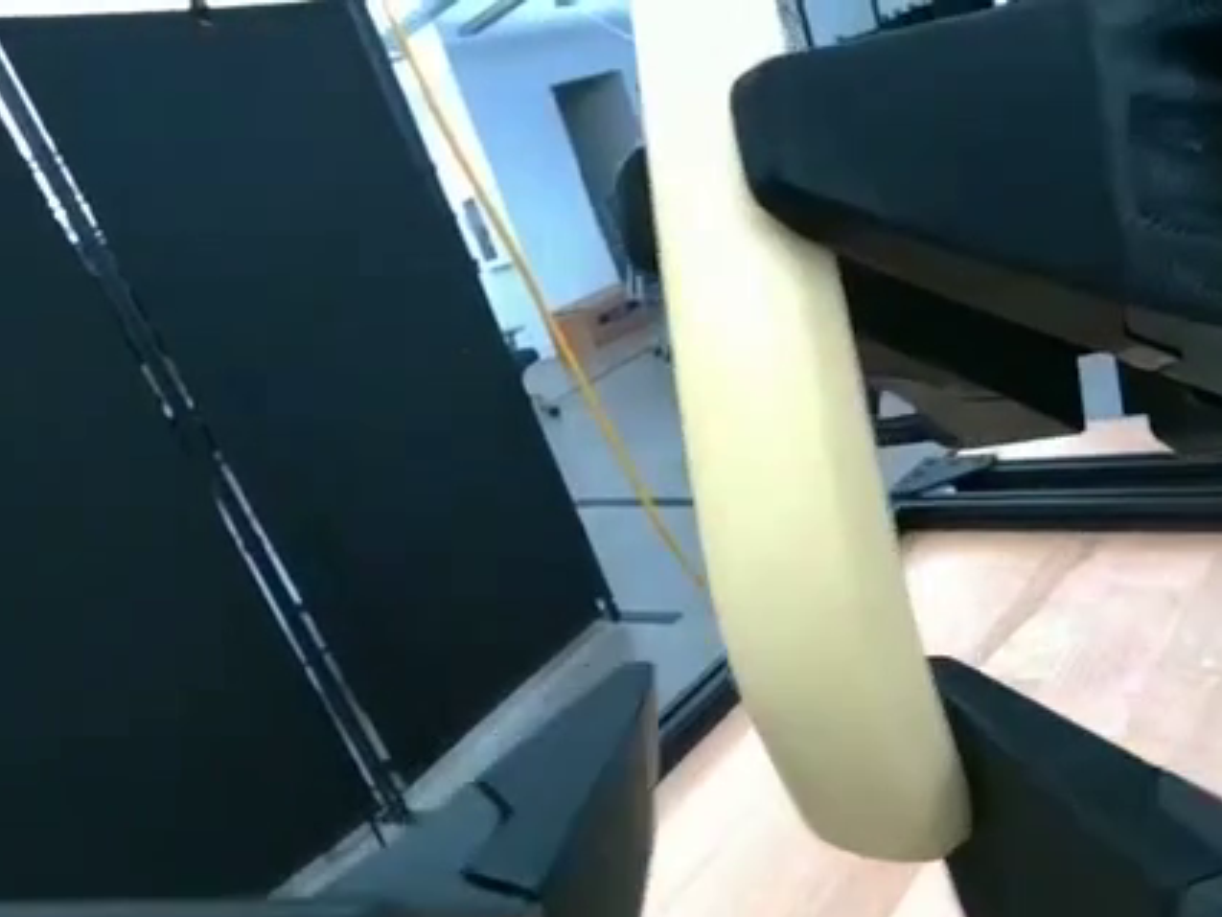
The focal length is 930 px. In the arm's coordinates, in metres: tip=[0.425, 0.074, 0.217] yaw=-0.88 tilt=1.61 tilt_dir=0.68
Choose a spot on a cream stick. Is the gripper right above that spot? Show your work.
Cream stick: at (786, 492)
Spot straight below the gripper: below the picture
Offset right in the picture ≈ 0.008 m
Offset up in the picture ≈ -0.021 m (as if seen from straight overhead; perspective puts the point's pixel above the landing spot)
Picture right, in the arm's axes = (cos(yaw), sin(yaw)) = (cos(-0.88), sin(-0.88)) = (0.637, -0.771)
Picture up, in the arm's axes = (-sin(yaw), cos(yaw)) = (0.771, 0.637)
Move = offset right * picture right + offset up * picture up = 0.008 * (0.637, -0.771) + (-0.021) * (0.771, 0.637) = (-0.011, -0.020) m
Target = tip + move = (0.425, 0.074) + (-0.011, -0.020) = (0.414, 0.054) m
Distance to move = sqrt((-0.011)^2 + (-0.020)^2) = 0.023 m
Lined up (within 0.02 m)? 0.023 >= 0.02, so no
